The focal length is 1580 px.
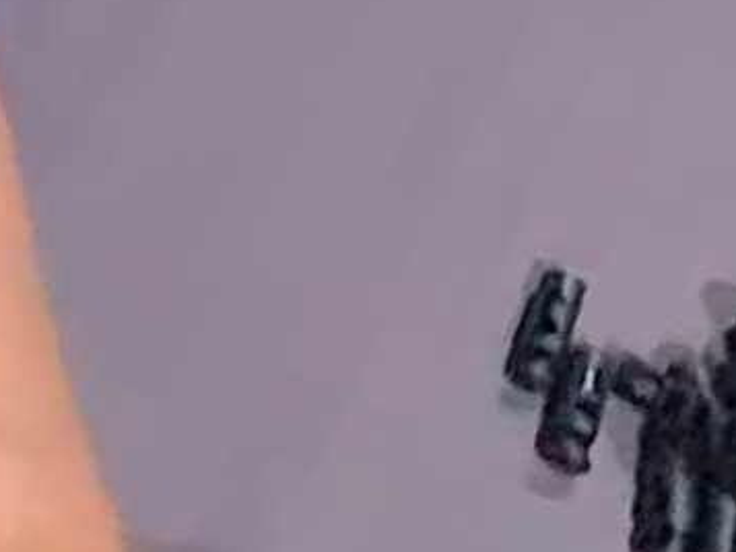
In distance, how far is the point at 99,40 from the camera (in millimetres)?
475

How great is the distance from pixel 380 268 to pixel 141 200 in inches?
3.24

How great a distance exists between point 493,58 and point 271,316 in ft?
0.483

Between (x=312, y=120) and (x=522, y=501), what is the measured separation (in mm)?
168

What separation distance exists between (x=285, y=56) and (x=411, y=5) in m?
0.050

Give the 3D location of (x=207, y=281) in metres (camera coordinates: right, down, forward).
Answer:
(-0.054, 0.002, 0.535)

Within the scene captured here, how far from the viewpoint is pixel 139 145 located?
1.648 feet

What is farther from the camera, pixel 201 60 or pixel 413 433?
pixel 413 433

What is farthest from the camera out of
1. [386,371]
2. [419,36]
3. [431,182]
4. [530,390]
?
[386,371]

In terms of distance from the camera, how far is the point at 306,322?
0.536 metres

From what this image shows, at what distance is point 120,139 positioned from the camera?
50.3 centimetres

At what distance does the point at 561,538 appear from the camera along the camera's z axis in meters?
0.562

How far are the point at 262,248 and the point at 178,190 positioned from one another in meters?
0.034

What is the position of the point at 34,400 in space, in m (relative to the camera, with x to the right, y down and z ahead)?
(-0.054, 0.021, 0.256)

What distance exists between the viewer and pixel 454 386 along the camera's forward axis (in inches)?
21.23

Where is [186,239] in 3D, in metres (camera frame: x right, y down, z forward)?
(-0.060, -0.012, 0.526)

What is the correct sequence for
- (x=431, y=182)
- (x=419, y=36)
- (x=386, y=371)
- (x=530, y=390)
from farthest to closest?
(x=386, y=371) → (x=431, y=182) → (x=419, y=36) → (x=530, y=390)

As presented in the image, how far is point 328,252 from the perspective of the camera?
0.512 m

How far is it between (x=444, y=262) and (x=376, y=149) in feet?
0.165

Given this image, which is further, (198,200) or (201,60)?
(198,200)

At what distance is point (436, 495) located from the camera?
0.570 metres

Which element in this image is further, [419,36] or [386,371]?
[386,371]

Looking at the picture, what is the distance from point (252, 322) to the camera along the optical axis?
0.540 m
